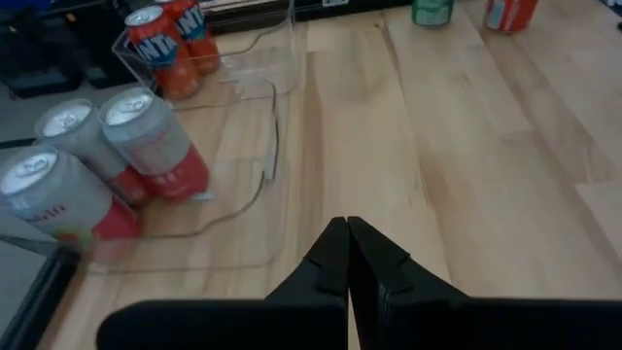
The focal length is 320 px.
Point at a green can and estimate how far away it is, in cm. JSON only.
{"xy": [437, 17], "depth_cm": 51.4}
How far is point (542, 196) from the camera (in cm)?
30.8
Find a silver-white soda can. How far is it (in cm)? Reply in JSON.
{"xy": [54, 194], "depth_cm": 26.3}
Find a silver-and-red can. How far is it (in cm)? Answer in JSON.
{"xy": [143, 130], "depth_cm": 29.8}
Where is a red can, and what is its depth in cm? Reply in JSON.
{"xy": [152, 32], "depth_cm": 43.3}
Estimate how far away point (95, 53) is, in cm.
216.2
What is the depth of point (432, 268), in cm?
28.2
